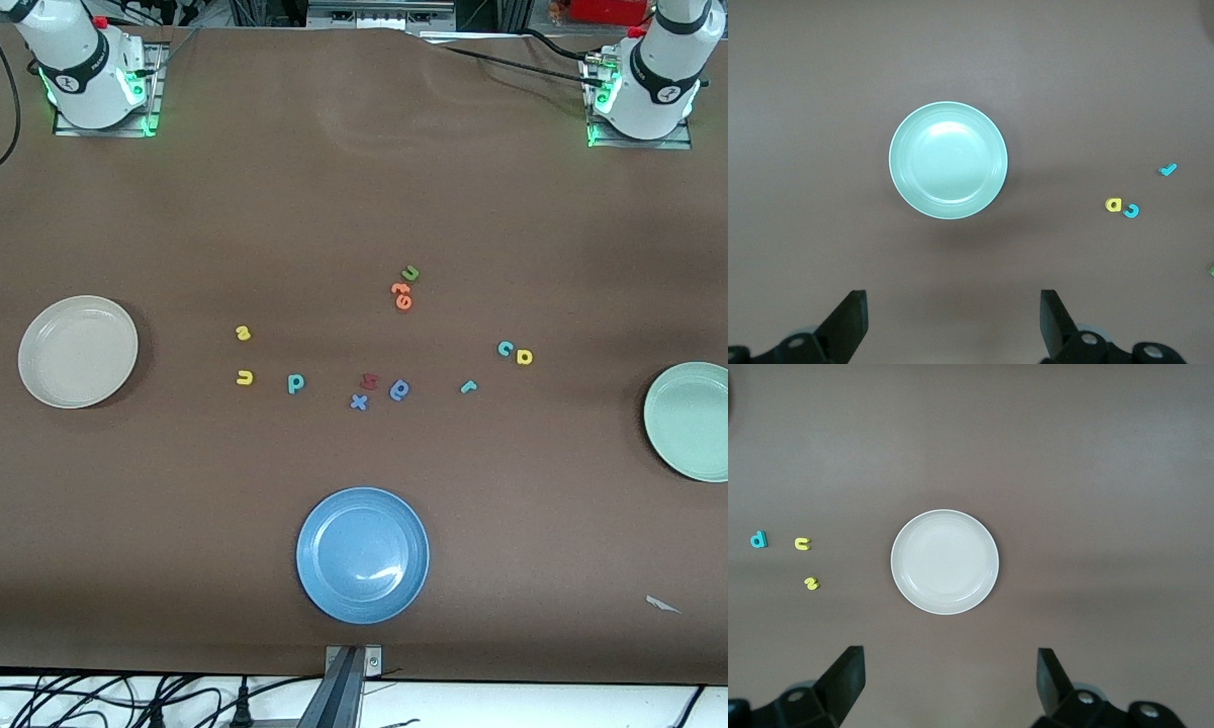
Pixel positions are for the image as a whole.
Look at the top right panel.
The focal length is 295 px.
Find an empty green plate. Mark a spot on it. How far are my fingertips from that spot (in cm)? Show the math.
Where the fingertips would meet: at (954, 296), depth ≈ 16.4 cm
Empty green plate: at (949, 161), depth ≈ 50.8 cm
Ahead = object depth − fingertip depth = 50.8 − 16.4 = 34.4 cm
Right of the fingertips ≈ -3.1 cm
Down from the fingertips ≈ -10.3 cm
Distance = √(ahead² + right² + down²) = √(34.4² + (-3.1)² + (-10.3)²) = 36.0 cm
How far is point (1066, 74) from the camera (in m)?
0.483
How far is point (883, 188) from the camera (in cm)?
52.6
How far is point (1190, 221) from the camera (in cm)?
52.5
